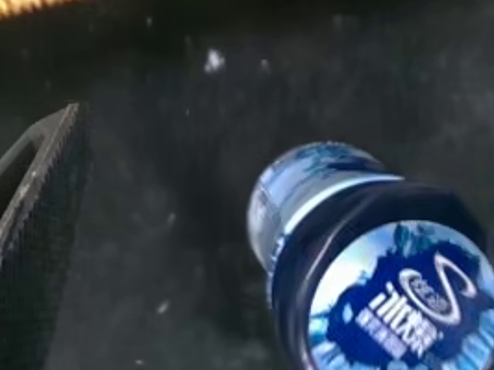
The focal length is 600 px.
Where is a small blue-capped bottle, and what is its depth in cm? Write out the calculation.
Pixel: (369, 239)
Endpoints: (273, 313), (485, 236)
Size in the image = √((485 - 273)² + (313 - 236)²) = 226 px
True size ≈ 4.5 cm
Depth = focal length · true size / size in the image = 600 · 4.5 / 226 = 11.9 cm
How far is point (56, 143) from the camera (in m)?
0.11
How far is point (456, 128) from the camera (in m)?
0.20
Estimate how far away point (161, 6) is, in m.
0.18
